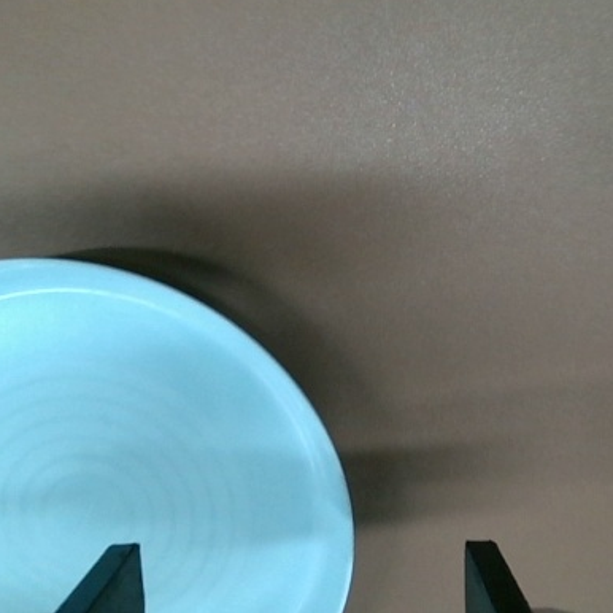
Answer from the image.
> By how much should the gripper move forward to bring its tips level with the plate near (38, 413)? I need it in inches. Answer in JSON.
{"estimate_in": 2}
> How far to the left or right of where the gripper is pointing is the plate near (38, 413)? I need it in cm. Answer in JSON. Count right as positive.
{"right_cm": -9}
